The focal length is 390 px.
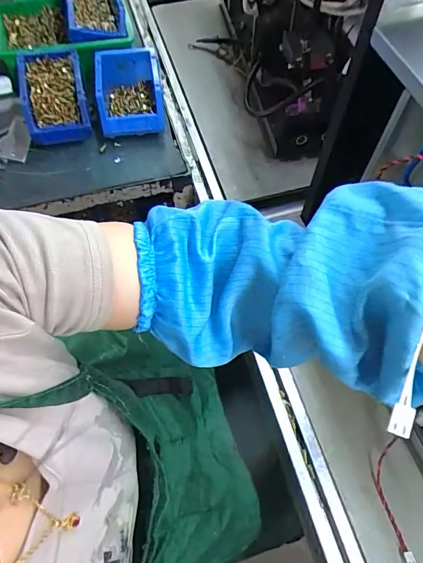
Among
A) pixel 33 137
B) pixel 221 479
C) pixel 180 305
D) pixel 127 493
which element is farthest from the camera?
pixel 33 137

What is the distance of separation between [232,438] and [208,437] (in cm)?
4.6

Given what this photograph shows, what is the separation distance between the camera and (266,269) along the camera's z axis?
245 mm

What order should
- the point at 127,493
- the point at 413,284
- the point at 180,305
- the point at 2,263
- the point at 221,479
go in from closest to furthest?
the point at 413,284 → the point at 2,263 → the point at 180,305 → the point at 127,493 → the point at 221,479

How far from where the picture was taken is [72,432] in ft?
0.833

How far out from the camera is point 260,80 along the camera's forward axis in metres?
0.741

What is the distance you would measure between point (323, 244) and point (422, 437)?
368 millimetres

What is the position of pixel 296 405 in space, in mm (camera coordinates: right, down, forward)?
(113, 164, 521)

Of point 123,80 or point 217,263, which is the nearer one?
point 217,263

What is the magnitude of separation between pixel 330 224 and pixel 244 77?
0.662 meters

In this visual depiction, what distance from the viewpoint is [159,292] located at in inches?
10.15

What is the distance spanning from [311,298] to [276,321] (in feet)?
0.090

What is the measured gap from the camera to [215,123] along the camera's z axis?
0.795 m

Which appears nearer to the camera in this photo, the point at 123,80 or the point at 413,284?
the point at 413,284

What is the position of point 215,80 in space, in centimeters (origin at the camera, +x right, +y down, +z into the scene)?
(0.9, -42.4, 83.0)

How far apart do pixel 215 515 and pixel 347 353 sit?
43.8 centimetres

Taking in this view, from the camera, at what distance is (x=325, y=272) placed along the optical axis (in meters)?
0.228

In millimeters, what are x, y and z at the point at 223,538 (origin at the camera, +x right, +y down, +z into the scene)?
(16, 356, 544)

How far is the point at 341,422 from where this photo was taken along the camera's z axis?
1.660 ft

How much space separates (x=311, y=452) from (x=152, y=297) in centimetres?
35.5

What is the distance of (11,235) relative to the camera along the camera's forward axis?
0.224 meters

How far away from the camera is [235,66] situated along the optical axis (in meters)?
0.804

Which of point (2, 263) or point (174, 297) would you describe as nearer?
point (2, 263)
